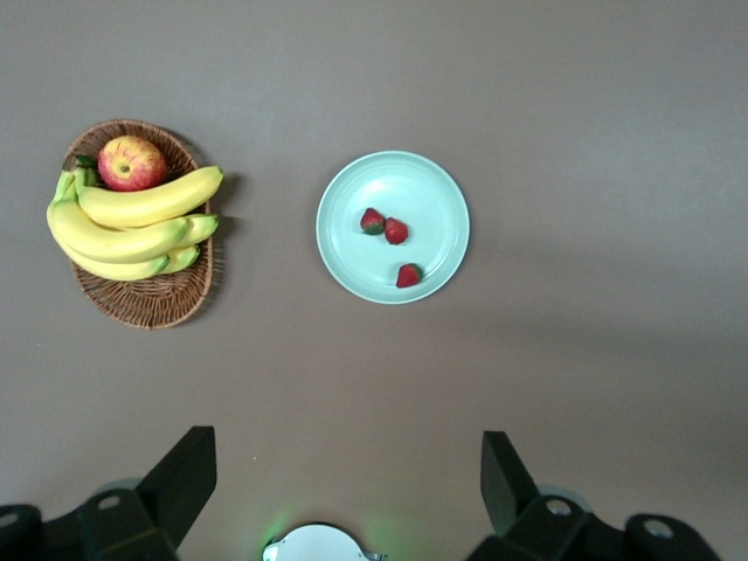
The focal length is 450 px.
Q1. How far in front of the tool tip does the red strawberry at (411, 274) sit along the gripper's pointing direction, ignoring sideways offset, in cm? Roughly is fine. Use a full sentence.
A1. For the fingertips to be even with the red strawberry at (411, 274), the arm must advance 44cm.

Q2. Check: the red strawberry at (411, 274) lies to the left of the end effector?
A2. no

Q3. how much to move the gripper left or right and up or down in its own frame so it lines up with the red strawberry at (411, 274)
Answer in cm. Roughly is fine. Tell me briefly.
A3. Move 5cm to the right and 4cm up.

